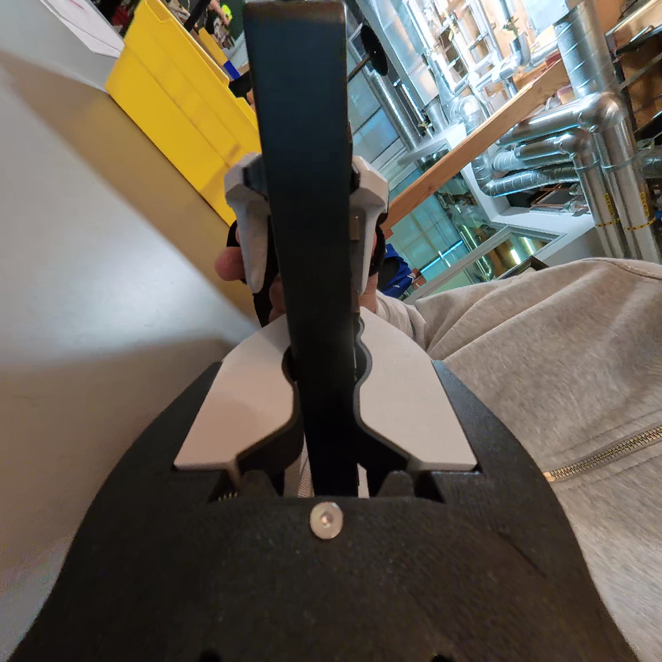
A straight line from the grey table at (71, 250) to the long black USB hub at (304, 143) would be 6.3in long.
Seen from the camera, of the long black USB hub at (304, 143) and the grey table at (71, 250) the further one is the grey table.
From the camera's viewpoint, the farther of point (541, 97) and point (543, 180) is point (543, 180).
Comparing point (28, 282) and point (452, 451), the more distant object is point (28, 282).
